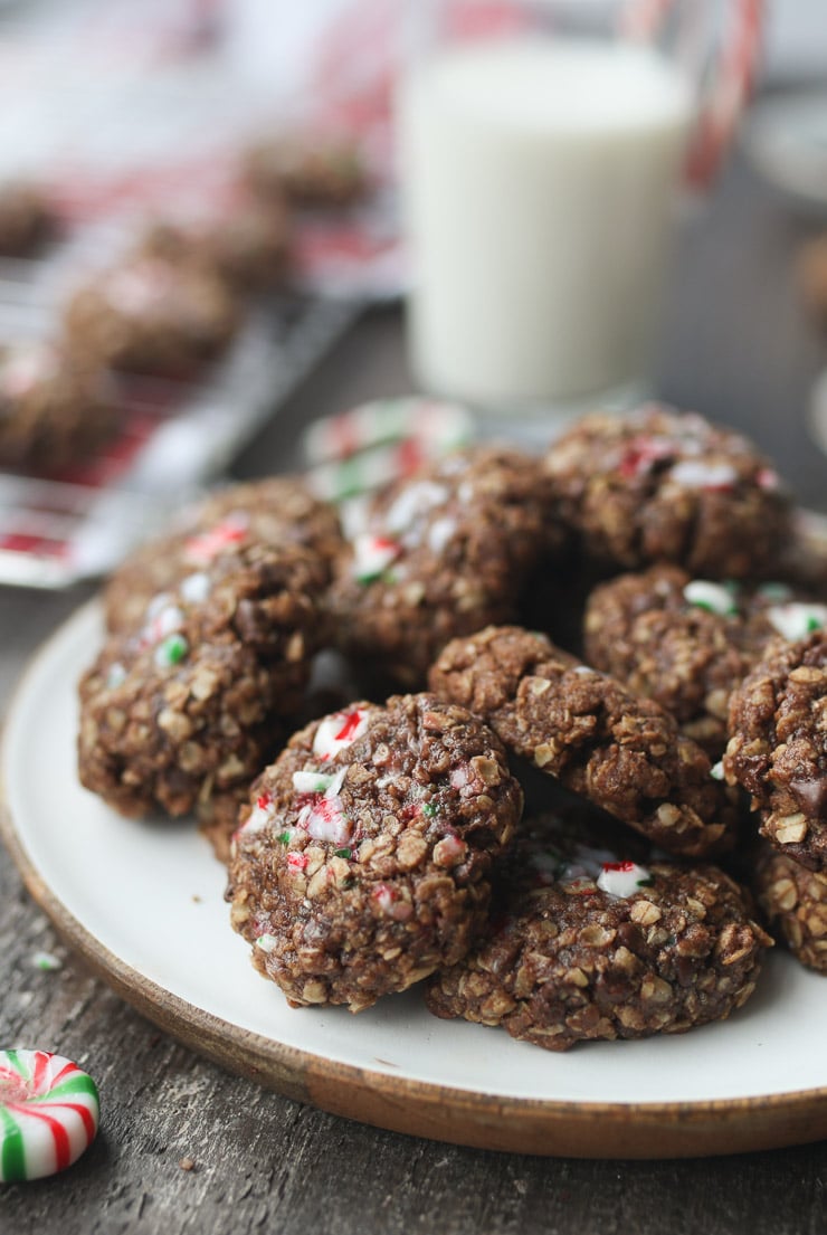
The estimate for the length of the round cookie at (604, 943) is 6 centimeters.
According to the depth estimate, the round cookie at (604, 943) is 34 centimeters from the camera.
